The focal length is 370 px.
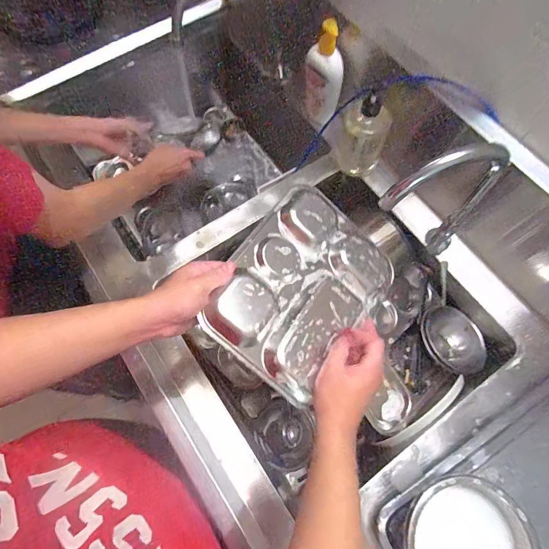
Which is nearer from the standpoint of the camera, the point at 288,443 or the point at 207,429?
the point at 207,429

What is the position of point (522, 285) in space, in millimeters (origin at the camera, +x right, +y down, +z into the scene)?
(576, 26, 850)

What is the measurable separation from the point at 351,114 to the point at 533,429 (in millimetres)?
649

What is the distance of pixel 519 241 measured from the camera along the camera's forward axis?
0.815m

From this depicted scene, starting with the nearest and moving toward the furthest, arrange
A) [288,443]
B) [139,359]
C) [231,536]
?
[231,536], [139,359], [288,443]

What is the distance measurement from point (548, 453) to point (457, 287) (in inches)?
12.15

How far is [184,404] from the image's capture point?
0.668 meters

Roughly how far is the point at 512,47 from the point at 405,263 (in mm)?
543

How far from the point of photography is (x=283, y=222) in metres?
0.562

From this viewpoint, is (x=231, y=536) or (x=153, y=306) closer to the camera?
(x=153, y=306)

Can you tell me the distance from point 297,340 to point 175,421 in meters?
0.313

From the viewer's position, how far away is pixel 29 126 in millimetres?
660

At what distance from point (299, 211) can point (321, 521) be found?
397 mm

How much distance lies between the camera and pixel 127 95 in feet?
2.932

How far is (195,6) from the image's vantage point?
0.935 meters

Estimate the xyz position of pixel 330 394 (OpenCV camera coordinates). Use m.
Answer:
(0.067, 0.145, 0.443)

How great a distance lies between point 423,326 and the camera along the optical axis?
75.2 centimetres

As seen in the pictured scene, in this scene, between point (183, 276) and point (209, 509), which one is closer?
point (183, 276)

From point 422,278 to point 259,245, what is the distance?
426 mm

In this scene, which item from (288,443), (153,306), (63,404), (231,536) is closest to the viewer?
(153,306)

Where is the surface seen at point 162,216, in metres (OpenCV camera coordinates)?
(-0.316, -0.163, 1.037)

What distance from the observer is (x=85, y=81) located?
2.905ft

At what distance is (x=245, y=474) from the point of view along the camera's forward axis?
0.618 m
